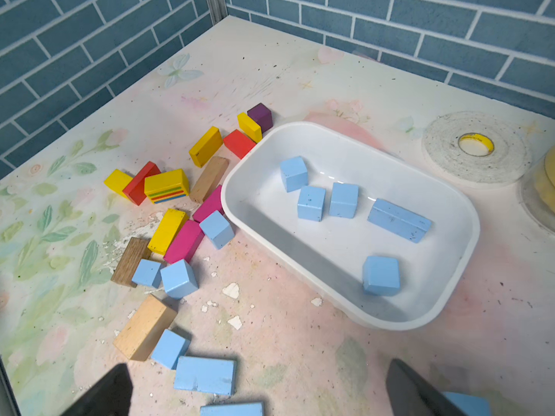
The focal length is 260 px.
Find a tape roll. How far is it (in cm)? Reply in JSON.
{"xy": [495, 162], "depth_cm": 33.4}
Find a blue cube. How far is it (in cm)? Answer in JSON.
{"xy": [344, 198], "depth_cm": 31.4}
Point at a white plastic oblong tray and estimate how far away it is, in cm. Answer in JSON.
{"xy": [326, 248], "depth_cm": 31.8}
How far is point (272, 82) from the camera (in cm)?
50.6
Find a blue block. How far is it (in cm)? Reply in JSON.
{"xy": [390, 217], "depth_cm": 29.7}
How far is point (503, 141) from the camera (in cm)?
35.0
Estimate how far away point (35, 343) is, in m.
0.323
